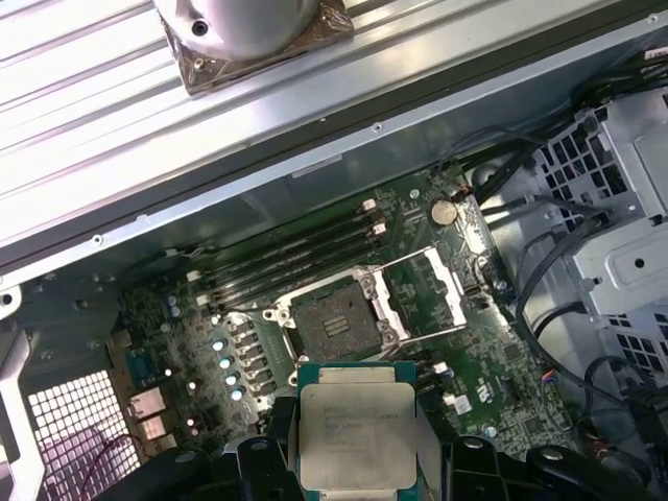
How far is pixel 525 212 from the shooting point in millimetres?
348

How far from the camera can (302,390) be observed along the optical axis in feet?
0.501

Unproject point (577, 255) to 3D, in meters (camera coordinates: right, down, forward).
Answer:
(0.149, 0.000, 0.249)

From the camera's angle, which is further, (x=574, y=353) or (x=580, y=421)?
(x=574, y=353)

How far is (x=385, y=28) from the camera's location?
0.370 metres

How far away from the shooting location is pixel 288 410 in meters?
0.142

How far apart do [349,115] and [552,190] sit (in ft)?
0.748

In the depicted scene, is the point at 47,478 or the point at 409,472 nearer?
the point at 409,472

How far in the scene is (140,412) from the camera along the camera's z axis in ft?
0.979

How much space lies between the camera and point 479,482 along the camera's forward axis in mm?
94

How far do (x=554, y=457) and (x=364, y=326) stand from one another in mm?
223

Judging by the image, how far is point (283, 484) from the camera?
9.2 centimetres

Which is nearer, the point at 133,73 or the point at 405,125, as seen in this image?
the point at 405,125

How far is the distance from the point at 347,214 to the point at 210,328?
142mm

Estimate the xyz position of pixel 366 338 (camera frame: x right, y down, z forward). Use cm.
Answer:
(2.8, 6.5, 32.5)

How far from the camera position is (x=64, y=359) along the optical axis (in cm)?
24.4

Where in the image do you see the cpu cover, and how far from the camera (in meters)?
[423, 294], 0.330 meters

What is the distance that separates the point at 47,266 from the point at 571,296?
14.31 inches
